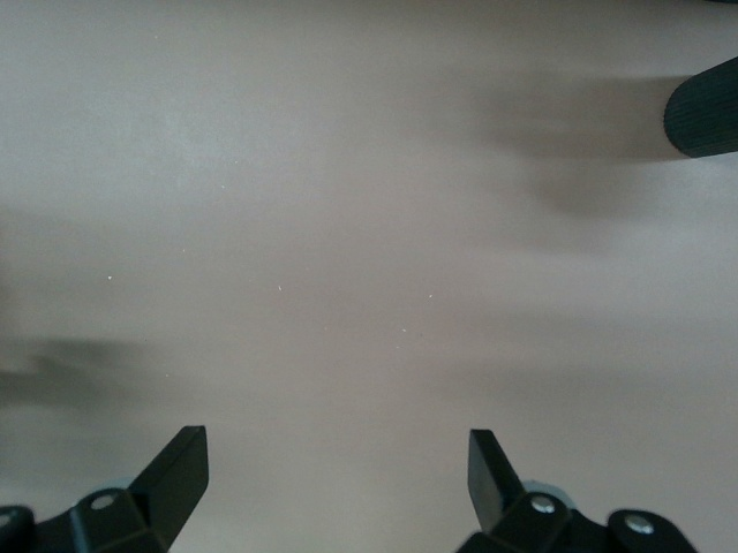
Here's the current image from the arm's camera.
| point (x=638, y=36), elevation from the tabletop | 0 millimeters. |
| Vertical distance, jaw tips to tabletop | 405 millimeters. |
